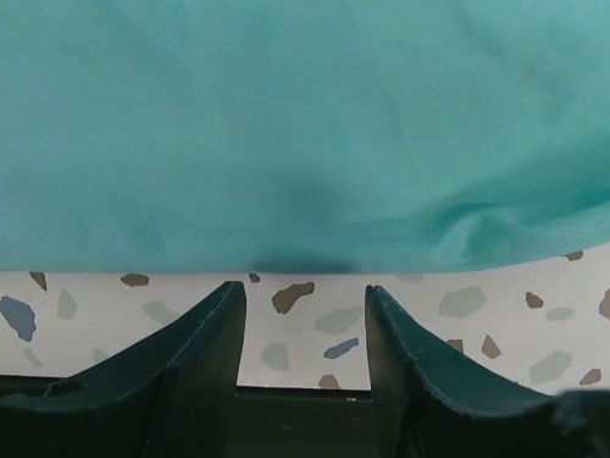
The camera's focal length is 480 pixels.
<question>From where the camera sits, does the surface at <195, 87> lie nearer than the surface at <577, 288>? Answer yes or no.</question>
<answer>Yes</answer>
<question>How far would I have to move to get from the surface at <195, 87> to the surface at <577, 288> in a straight line, in cm? Round it.</question>
<answer>About 17cm</answer>
<question>Now find how far the surface at <375, 189> is from the surface at <204, 122>. Use cm. Round it.</question>
<answer>About 6cm</answer>
<question>How far does the surface at <204, 122> lie from the point of view of this shot, in cm? Round it.</question>
<answer>About 16cm</answer>
